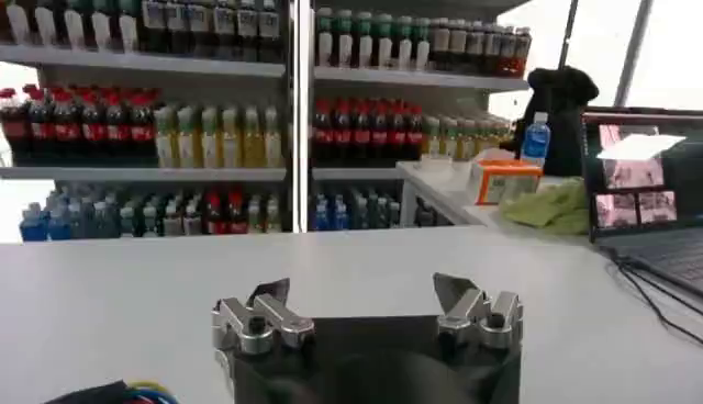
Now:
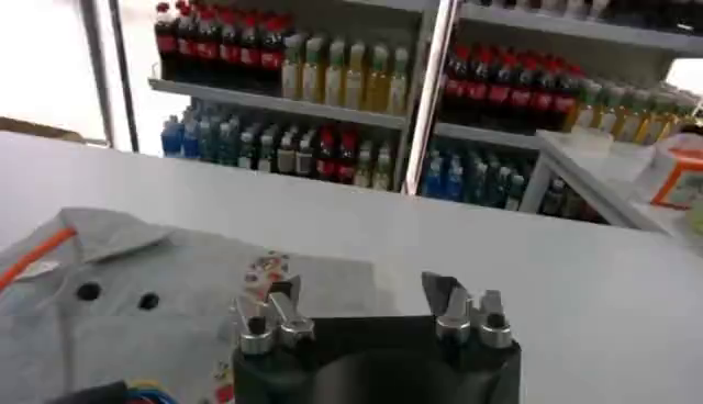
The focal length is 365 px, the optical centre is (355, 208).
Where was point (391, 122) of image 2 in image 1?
[274, 175]
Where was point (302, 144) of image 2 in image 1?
[188, 209]
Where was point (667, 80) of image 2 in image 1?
[488, 111]
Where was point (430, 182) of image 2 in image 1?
[319, 223]
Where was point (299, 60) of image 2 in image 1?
[172, 131]
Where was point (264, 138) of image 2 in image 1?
[146, 210]
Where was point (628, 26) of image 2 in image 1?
[446, 74]
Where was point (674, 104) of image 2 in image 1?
[494, 128]
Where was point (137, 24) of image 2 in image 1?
out of view
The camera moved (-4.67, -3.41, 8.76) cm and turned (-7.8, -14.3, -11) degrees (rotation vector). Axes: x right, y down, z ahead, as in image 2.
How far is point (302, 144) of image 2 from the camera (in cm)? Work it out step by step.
In image 1: (188, 209)
Lens distortion: small
With the camera's turn undone = (188, 209) rotated by (7.8, 14.3, 11) degrees = (294, 139)
Shift in x = 294 - 302 = -8 px, too small to triangulate
Estimated depth ≈ 130.0 cm
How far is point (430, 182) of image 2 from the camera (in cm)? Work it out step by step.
In image 1: (319, 223)
Lens distortion: small
With the camera's turn undone = (319, 223) rotated by (7.8, 14.3, 11) degrees = (413, 175)
Shift in x = 413 - 430 = -17 px
Pixels from centre = 413 - 355 = 58 px
Depth = (focal length · move right - pixels from centre · move ahead) / shift = (365 · (-4.67) - 58 · 8.76) / (-17) = (-1704.55 - 508.08) / (-17) = -2212.63 / (-17) = 130.2 cm
